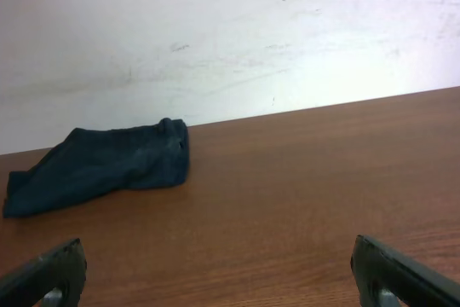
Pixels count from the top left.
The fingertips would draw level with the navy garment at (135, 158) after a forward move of 338 mm.
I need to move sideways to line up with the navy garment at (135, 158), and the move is 142 mm to the left.
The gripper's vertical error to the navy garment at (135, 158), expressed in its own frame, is 136 mm down.
